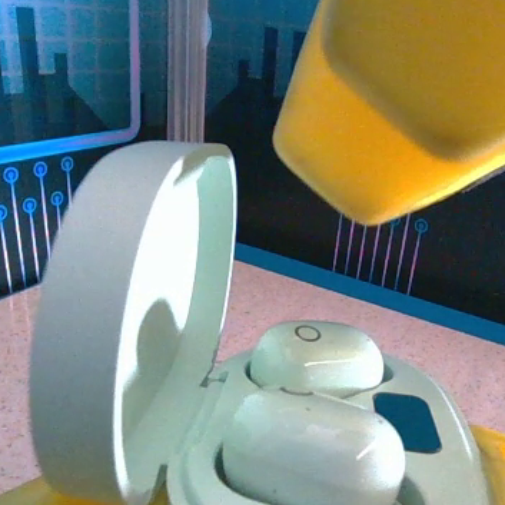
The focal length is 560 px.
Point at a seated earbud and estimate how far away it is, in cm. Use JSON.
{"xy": [316, 455], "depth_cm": 6.0}
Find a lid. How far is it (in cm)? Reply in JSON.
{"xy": [136, 283], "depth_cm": 4.7}
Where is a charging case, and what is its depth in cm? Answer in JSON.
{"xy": [90, 394], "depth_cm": 4.6}
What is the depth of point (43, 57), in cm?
60.2
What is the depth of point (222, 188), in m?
0.087
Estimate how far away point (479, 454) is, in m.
0.073
